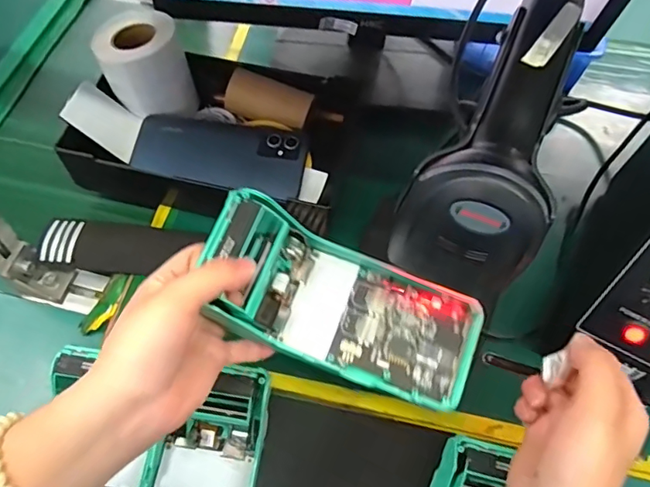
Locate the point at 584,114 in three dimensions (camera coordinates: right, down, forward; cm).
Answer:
(27.7, -13.6, 57.0)

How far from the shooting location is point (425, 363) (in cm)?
30.5

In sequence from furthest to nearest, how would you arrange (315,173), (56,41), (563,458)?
(56,41) > (315,173) > (563,458)

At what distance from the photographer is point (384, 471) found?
0.380 meters

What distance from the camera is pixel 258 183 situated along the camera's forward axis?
1.473ft

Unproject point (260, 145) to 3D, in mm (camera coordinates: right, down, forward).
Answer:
(-61, -90, 465)

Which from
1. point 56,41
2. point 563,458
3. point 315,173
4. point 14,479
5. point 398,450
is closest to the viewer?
point 14,479

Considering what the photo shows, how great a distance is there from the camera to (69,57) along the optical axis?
61.6 centimetres

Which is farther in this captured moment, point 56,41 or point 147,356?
point 56,41

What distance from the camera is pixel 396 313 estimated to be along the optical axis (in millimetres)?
320

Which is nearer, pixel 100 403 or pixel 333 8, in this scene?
pixel 100 403

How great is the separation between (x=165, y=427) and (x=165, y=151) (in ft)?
0.947

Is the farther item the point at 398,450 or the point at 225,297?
the point at 398,450

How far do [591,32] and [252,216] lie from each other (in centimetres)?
40.5

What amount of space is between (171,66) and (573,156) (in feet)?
1.347

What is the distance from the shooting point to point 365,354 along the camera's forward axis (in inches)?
12.17

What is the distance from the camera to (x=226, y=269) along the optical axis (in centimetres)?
25.9

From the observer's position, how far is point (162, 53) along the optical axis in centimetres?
46.2

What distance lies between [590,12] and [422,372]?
379 mm

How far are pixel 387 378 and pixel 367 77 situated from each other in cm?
40.6

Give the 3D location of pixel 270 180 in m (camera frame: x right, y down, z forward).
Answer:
(-0.050, -0.056, 0.452)

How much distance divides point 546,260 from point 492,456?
0.722 feet

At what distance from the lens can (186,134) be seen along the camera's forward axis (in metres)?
0.472
